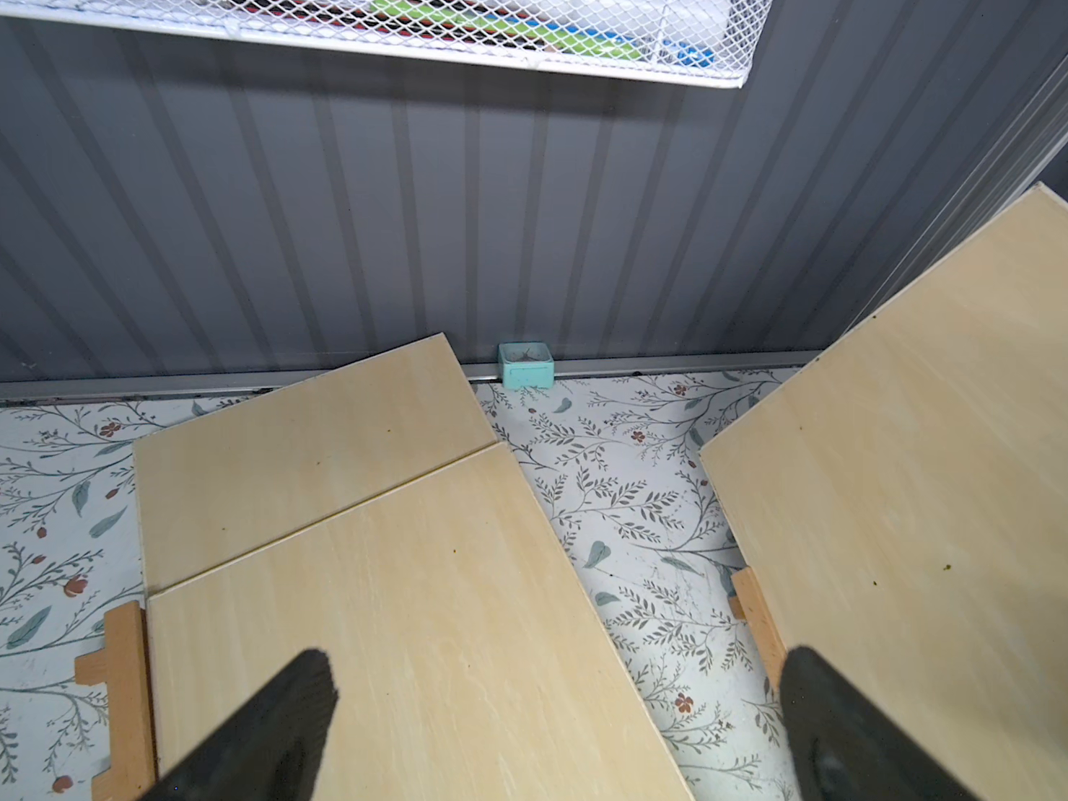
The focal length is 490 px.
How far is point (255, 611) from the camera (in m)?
0.359
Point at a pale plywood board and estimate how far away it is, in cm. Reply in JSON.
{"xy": [244, 474], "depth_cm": 42.3}
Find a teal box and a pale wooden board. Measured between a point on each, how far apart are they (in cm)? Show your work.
Teal box: pixel (527, 363), depth ≈ 54.5 cm
Pale wooden board: pixel (1013, 435), depth ≈ 29.5 cm
Difference across the image ≈ 31.4 cm
Depth difference = 54.5 - 29.5 = 25.0 cm
Distance = sqrt(difference across the image^2 + depth difference^2) = sqrt(31.4^2 + 25.0^2) = 40.1 cm
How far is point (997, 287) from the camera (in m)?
0.311
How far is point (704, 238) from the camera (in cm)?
51.8
